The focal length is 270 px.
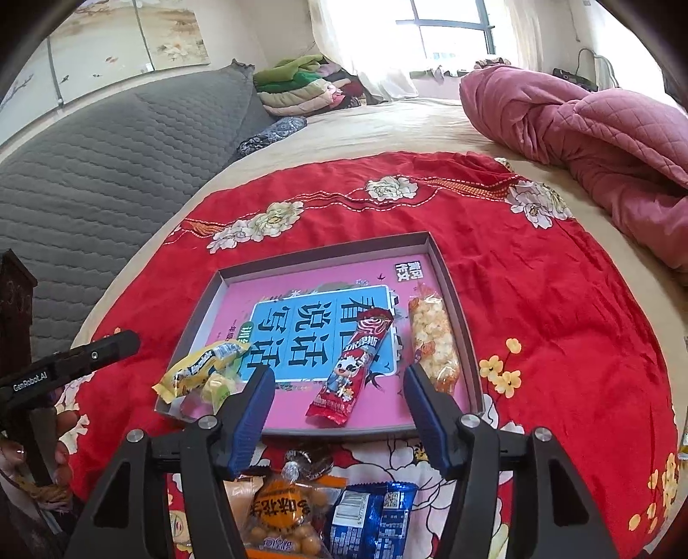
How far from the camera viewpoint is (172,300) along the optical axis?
368 millimetres

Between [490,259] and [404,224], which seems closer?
[490,259]

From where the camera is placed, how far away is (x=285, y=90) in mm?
1338

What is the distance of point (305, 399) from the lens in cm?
22.2

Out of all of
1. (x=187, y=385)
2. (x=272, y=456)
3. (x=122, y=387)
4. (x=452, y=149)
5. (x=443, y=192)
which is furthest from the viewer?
(x=452, y=149)

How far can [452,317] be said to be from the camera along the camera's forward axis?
0.236 m

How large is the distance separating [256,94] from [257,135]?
0.652m

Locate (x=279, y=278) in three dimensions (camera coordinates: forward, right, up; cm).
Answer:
(35.2, -8.3, 3.0)

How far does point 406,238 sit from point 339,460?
0.253 meters

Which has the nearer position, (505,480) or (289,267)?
(505,480)

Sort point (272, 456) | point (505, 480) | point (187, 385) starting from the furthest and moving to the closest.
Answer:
point (187, 385) → point (272, 456) → point (505, 480)

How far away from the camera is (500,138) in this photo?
50.1 centimetres

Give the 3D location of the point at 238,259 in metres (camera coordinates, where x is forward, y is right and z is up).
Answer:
(0.416, -0.171, 0.069)

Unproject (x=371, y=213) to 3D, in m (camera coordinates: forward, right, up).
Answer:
(0.398, 0.048, 0.137)

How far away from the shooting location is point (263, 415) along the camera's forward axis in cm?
9.7

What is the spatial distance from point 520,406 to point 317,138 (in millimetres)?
1062

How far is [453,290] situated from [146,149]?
1027mm

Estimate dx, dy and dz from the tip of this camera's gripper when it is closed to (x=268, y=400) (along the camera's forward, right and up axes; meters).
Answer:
(-0.023, -0.032, -0.007)

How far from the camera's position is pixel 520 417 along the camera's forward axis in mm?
158

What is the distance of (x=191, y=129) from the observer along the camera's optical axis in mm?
822

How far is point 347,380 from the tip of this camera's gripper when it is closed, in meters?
0.076

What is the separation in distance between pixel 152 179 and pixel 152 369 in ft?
2.442

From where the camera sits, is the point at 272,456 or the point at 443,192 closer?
the point at 272,456

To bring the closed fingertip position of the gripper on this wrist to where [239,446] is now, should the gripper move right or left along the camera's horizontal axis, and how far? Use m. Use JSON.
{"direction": "left", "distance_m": 0.033}

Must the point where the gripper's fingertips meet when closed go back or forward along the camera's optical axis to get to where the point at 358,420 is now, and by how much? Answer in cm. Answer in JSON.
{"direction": "forward", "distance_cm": 7.0}

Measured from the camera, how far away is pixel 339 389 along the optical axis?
7.70 inches

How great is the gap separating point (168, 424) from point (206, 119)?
127.4 centimetres
